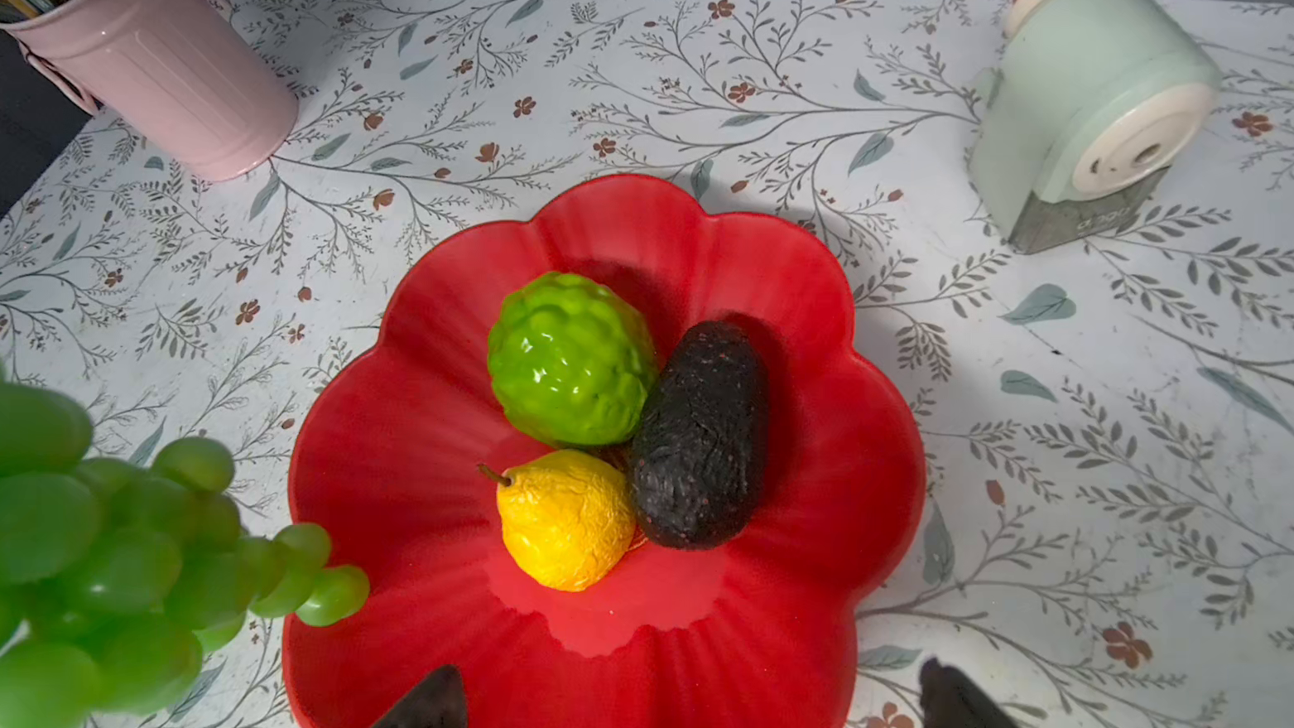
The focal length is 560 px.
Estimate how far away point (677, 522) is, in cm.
20.1
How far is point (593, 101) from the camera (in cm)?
36.4
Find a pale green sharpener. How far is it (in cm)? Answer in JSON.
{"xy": [1103, 87], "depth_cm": 19.7}
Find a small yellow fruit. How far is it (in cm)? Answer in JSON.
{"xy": [568, 518], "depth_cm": 20.8}
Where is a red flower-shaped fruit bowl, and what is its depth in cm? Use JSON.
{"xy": [661, 691], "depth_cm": 21.1}
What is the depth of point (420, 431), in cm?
26.7
